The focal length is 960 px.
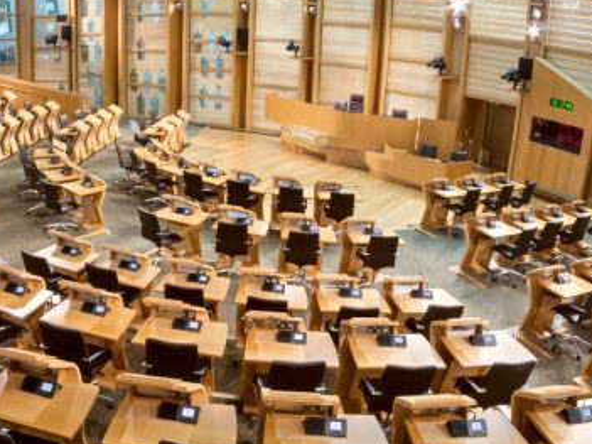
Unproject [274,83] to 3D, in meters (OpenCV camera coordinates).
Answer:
(-0.56, -3.31, 23.13)

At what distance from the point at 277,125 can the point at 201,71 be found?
2.44m

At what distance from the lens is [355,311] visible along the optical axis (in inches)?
374

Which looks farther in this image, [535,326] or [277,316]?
[535,326]

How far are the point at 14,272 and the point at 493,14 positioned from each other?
40.8 feet

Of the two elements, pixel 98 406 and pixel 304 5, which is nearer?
pixel 98 406

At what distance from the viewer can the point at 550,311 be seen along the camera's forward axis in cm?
1109

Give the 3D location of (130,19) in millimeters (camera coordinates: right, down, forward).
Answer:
(-4259, -5207, 24392)

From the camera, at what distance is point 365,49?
21417mm

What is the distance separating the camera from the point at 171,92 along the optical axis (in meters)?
24.3

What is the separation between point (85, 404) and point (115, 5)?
62.6 feet

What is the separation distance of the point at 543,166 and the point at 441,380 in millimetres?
10563

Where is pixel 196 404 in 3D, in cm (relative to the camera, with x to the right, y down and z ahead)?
(-72, 131, 687)

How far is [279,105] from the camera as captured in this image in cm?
2218

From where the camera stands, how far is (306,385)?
7.83 m

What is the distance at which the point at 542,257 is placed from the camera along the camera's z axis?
563 inches

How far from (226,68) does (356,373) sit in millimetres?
16344

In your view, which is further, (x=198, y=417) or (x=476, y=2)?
(x=476, y=2)

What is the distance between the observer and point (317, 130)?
21.4 metres

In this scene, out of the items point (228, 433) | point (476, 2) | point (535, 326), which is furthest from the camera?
point (476, 2)

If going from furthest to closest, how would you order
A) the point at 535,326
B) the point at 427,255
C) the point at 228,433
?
1. the point at 427,255
2. the point at 535,326
3. the point at 228,433

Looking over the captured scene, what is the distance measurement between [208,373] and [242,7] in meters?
15.4

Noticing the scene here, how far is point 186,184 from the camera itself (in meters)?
15.1
